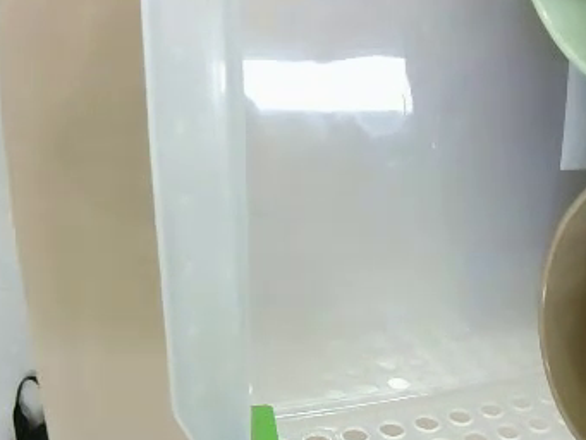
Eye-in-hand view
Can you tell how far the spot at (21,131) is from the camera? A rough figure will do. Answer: 20 centimeters.
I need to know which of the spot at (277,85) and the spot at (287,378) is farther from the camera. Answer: The spot at (287,378).
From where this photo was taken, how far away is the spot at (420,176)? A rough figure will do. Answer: 22 centimeters.
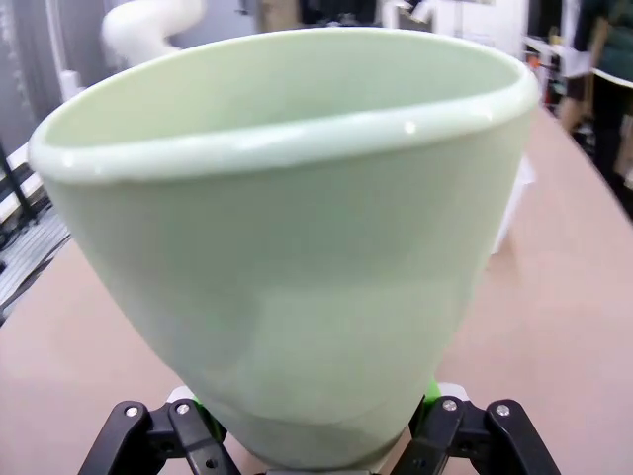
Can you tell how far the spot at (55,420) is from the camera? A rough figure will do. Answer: 18 centimeters.
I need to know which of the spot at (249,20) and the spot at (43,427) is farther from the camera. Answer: The spot at (249,20).
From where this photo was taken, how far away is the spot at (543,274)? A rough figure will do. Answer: 23 centimeters.
